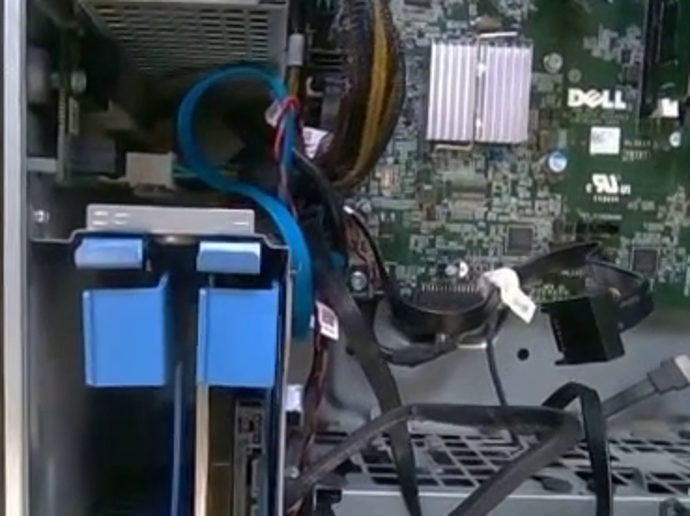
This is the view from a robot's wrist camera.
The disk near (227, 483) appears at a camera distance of 0.200 m.
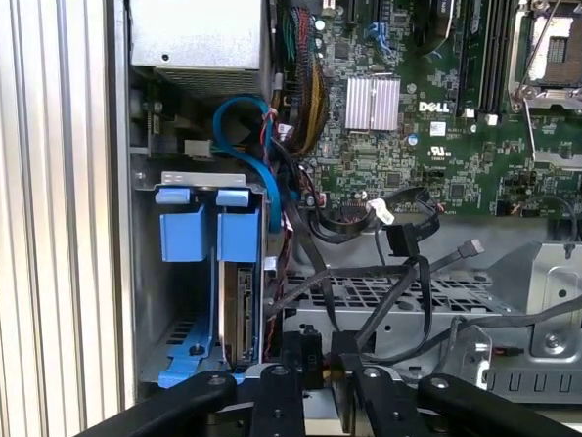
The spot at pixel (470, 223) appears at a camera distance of 0.359 m.
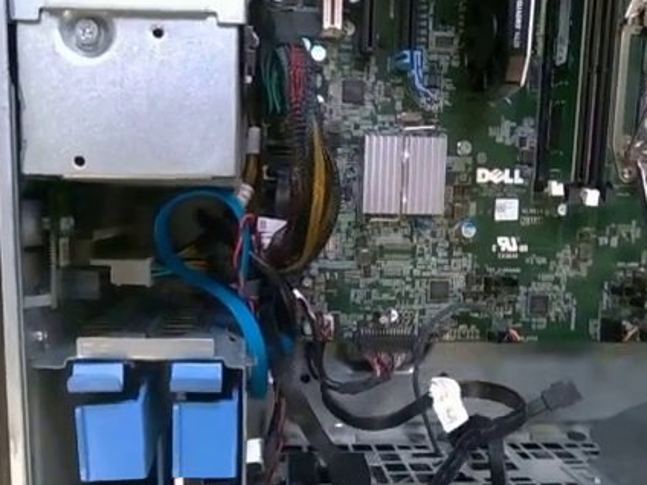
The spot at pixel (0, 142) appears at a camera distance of 0.164 m.
